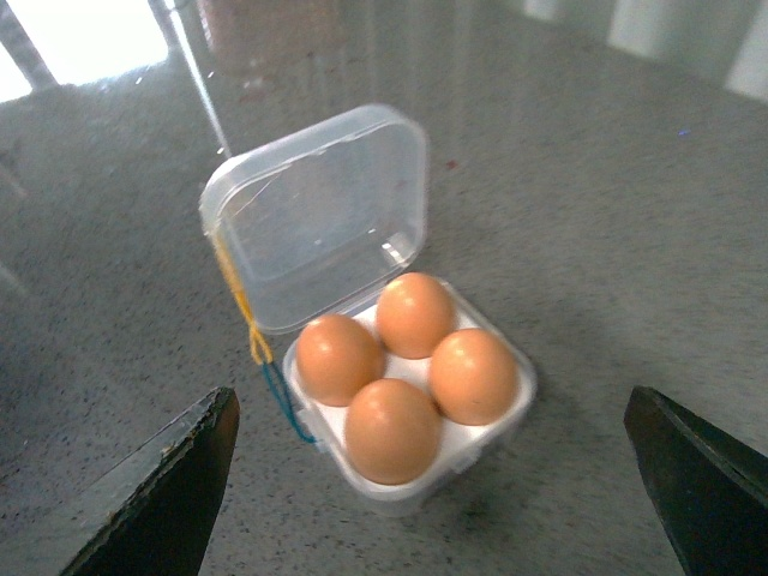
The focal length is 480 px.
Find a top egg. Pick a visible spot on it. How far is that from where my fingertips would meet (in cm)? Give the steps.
Where the fingertips would meet: at (422, 401), depth ≈ 10.0 cm
Top egg: at (414, 311), depth ≈ 23.4 cm
Forward = object depth − fingertip depth = 23.4 − 10.0 = 13.4 cm
Right of the fingertips ≈ 0.7 cm
Down from the fingertips ≈ -1.4 cm
Distance = √(forward² + right² + down²) = √(13.4² + 0.7² + (-1.4)²) = 13.5 cm
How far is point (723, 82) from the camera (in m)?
0.46
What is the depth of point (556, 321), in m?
0.29
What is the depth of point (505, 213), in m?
0.36
